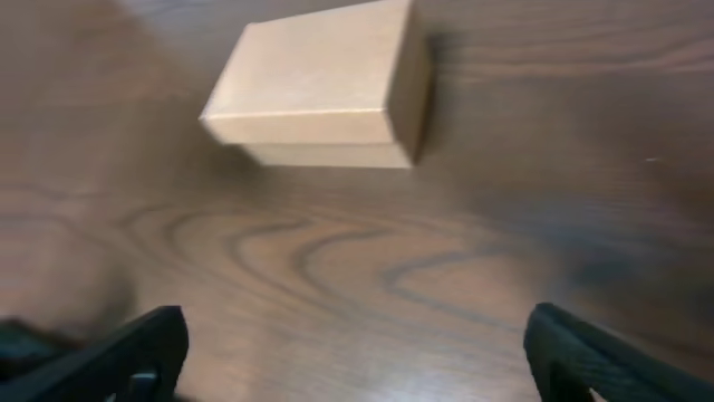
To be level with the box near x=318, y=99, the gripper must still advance 9.7 inches.
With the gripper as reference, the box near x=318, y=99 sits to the left.
